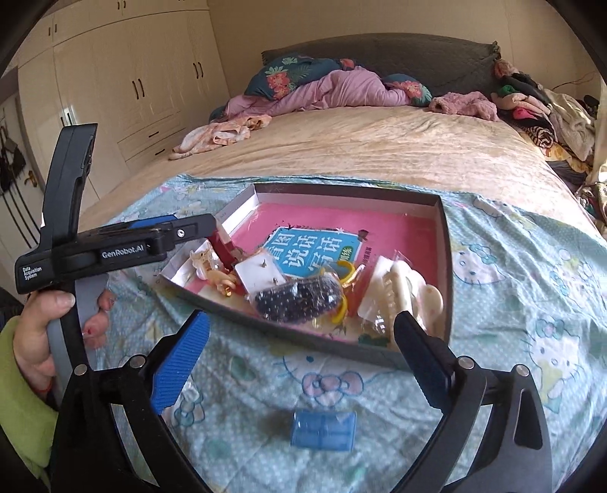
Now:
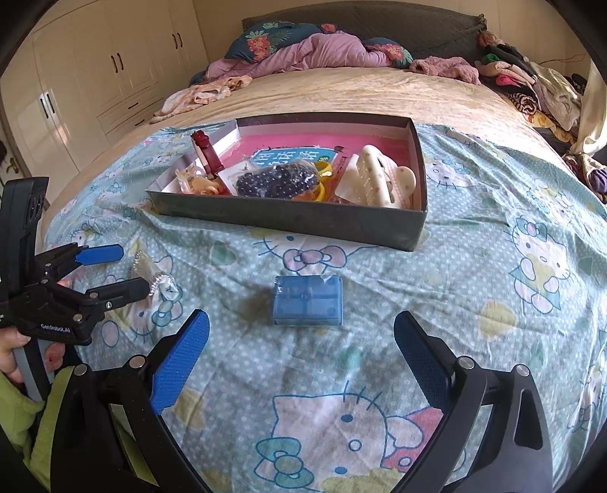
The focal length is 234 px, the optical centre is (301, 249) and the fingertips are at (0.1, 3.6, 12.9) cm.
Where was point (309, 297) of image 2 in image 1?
[325, 433]
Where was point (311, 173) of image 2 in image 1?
[334, 292]
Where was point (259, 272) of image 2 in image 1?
[279, 394]
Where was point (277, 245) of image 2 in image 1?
[296, 368]
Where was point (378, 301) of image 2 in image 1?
[388, 428]
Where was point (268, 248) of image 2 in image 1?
[287, 371]
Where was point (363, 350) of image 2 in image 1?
[368, 466]
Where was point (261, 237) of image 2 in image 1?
[281, 356]
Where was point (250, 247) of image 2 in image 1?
[270, 367]
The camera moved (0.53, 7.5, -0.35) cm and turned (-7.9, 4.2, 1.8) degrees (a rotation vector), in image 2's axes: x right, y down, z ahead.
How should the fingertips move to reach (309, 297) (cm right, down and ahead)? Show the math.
Match in image 1: (325, 433)
Lens distortion: too large to triangulate
Depth ≈ 13.9 cm
Right of the camera = (x - centre x) × depth / focal length = (309 - 301) × 13.9 / 234 = 0.5 cm
Down from the camera = (y - centre y) × depth / focal length = (297 - 249) × 13.9 / 234 = 2.9 cm
Offset = (right, down, depth) - fingertips = (0.5, 2.9, 13.9) - (0.1, 3.6, 12.9) = (0.4, -0.7, 1.0) cm
Would closing now pinch that exact spot? maybe
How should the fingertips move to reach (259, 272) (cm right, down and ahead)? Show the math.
Match in image 1: (279, 394)
Lens distortion: too large to triangulate
Depth ≈ 17.5 cm
Right of the camera = (x - centre x) × depth / focal length = (259 - 301) × 17.5 / 234 = -3.1 cm
Down from the camera = (y - centre y) × depth / focal length = (272 - 249) × 17.5 / 234 = 1.7 cm
Offset = (right, down, depth) - fingertips = (-3.1, 1.7, 17.5) - (0.1, 3.6, 12.9) = (-3.2, -1.9, 4.6) cm
Would closing now pinch that exact spot? no
